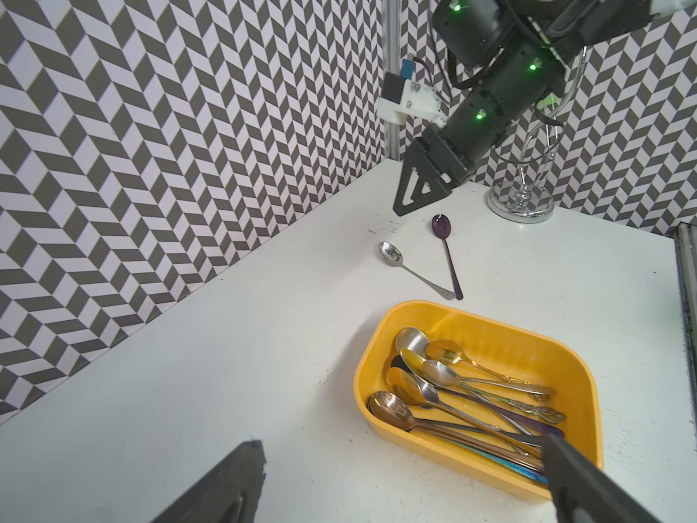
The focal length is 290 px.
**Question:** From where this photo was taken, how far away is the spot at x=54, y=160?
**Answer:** 14.6in

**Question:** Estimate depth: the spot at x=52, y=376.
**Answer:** 16.8in

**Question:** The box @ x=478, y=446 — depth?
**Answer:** 11.7in

